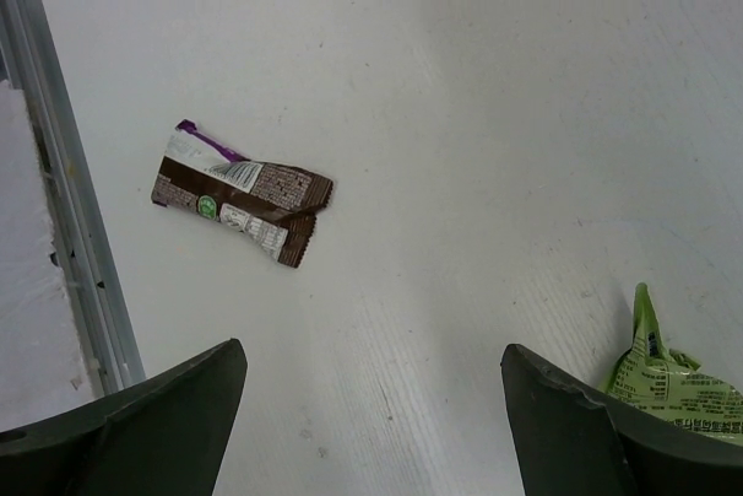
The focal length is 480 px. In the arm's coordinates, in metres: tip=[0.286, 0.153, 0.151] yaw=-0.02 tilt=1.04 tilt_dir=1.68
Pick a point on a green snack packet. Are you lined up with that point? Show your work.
Green snack packet: pixel (657, 379)
Where the gripper would land if lowered straight down: (434, 362)
Offset right in the image: about 0.108 m
Offset up in the image: about -0.008 m
Image right, in the arm's axes = (cos(yaw), sin(yaw)) = (cos(-0.02), sin(-0.02)) = (1.000, -0.020)
Image up, in the arm's axes = (-sin(yaw), cos(yaw)) = (0.020, 1.000)
Move = offset right * image right + offset up * image up = 0.108 * (1.000, -0.020) + (-0.008) * (0.020, 1.000) = (0.108, -0.010) m
New position = tip + move = (0.286, 0.153) + (0.108, -0.010) = (0.394, 0.143) m
Distance to move = sqrt(0.108^2 + (-0.010)^2) = 0.108 m
Lined up (within 0.02 m)? 0.108 >= 0.02, so no
